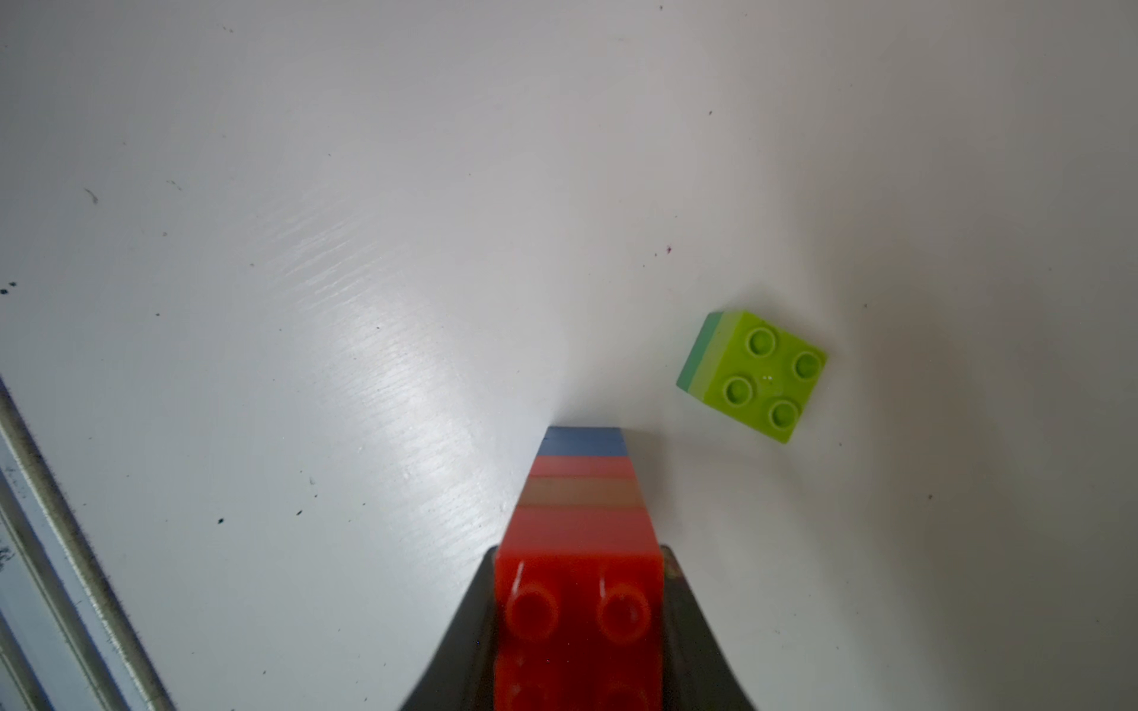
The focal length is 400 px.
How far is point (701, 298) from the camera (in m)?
0.17
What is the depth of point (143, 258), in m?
0.16
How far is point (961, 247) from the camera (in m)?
0.17
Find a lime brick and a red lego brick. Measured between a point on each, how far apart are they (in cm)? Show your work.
Lime brick: at (753, 368), depth ≈ 13.0 cm
Red lego brick: at (578, 564), depth ≈ 6.6 cm
Difference in the image plane ≈ 6.3 cm
Depth difference = 13.0 − 6.6 = 6.4 cm
Total distance = √(difference in the image plane² + depth difference²) = √(6.3² + 6.4²) = 9.0 cm
